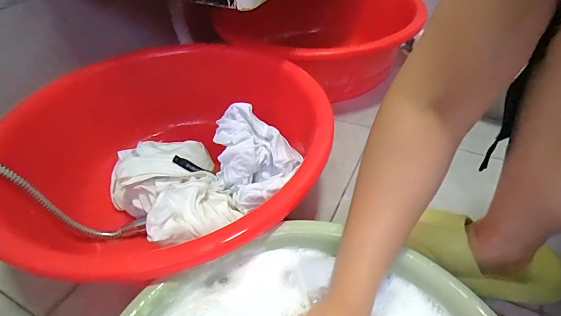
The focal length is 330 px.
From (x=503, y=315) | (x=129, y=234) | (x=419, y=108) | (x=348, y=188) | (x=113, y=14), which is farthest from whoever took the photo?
(x=113, y=14)

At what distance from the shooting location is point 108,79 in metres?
0.62

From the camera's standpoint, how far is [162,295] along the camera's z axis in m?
0.33

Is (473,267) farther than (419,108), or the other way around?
(473,267)

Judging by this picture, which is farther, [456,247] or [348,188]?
[348,188]

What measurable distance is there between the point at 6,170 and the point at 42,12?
317 millimetres

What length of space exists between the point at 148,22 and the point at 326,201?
596 mm

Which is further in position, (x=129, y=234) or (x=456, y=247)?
(x=129, y=234)

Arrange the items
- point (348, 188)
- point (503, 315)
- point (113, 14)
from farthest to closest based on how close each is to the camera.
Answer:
point (113, 14) → point (348, 188) → point (503, 315)

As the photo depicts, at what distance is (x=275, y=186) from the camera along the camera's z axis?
0.46m

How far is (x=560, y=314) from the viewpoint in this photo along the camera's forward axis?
1.402 feet

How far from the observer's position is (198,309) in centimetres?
32.9

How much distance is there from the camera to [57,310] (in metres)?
0.45

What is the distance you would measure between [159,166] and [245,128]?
0.466ft

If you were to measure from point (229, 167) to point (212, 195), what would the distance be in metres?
0.05

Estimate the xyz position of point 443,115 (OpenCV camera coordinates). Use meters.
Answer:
(0.130, -0.034, 0.264)

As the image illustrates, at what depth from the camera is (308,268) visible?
0.37 metres

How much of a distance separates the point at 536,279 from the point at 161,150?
1.806 feet

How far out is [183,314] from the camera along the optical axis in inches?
12.98

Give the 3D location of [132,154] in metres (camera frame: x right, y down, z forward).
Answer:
(-0.226, -0.005, 0.510)

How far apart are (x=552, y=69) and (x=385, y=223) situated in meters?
0.16

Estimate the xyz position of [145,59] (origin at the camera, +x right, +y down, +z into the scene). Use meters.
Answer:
(-0.259, -0.189, 0.639)

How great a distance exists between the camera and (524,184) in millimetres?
336
